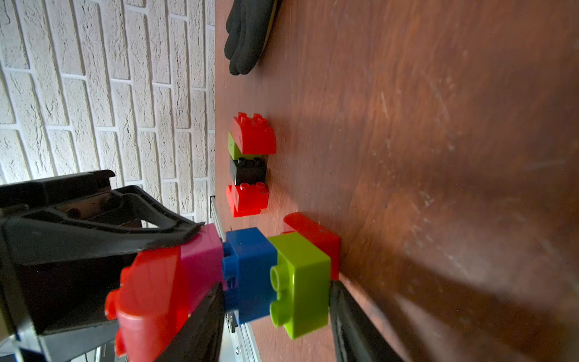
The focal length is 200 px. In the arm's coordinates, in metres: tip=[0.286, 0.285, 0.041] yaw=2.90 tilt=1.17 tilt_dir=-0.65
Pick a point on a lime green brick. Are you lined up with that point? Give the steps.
Lime green brick: pixel (300, 273)
Where the gripper would land if it went straight down: (280, 293)
Gap right in the picture ≈ 0.010 m
Gap up in the picture ≈ 0.013 m
Picture right, in the arm's axes = (cos(yaw), sin(yaw)) = (cos(2.90), sin(2.90)) = (-0.971, 0.239)
Picture up, in the arm's axes = (-sin(yaw), cos(yaw)) = (-0.239, -0.971)
Move = gap right × picture right + gap up × picture up = 0.010 × (-0.971, 0.239) + 0.013 × (-0.239, -0.971) = (-0.013, -0.010) m
Target = tip + move = (0.286, 0.285) + (-0.013, -0.010) = (0.273, 0.275) m
Distance to move = √((-0.013)² + (-0.010)²) = 0.016 m
Lined up (within 0.02 m)? 0.016 < 0.02, so yes
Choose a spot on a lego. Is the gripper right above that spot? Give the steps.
Lego: pixel (250, 252)
Where the gripper would land if it went straight down: (280, 293)
Gap right in the picture ≈ -0.009 m
Gap up in the picture ≈ 0.017 m
Picture right, in the arm's axes = (cos(yaw), sin(yaw)) = (cos(2.90), sin(2.90)) = (-0.971, 0.239)
Picture up, in the arm's axes = (-sin(yaw), cos(yaw)) = (-0.239, -0.971)
Move = gap right × picture right + gap up × picture up = -0.009 × (-0.971, 0.239) + 0.017 × (-0.239, -0.971) = (0.005, -0.019) m
Target = tip + move = (0.286, 0.285) + (0.005, -0.019) = (0.291, 0.266) m
Distance to move = √(0.005² + (-0.019)²) = 0.01965 m
Lined up (within 0.02 m)? 0.01965 < 0.02, so yes
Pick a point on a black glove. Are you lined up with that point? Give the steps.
Black glove: pixel (250, 20)
Where the gripper would land if it went straight down: (280, 293)
Gap right in the picture ≈ -0.088 m
Gap up in the picture ≈ 0.162 m
Picture right, in the arm's axes = (cos(yaw), sin(yaw)) = (cos(2.90), sin(2.90)) = (-0.971, 0.239)
Picture up, in the arm's axes = (-sin(yaw), cos(yaw)) = (-0.239, -0.971)
Move = gap right × picture right + gap up × picture up = -0.088 × (-0.971, 0.239) + 0.162 × (-0.239, -0.971) = (0.047, -0.178) m
Target = tip + move = (0.286, 0.285) + (0.047, -0.178) = (0.333, 0.107) m
Distance to move = √(0.047² + (-0.178)²) = 0.184 m
Lined up (within 0.02 m)? 0.184 ≥ 0.02, so no
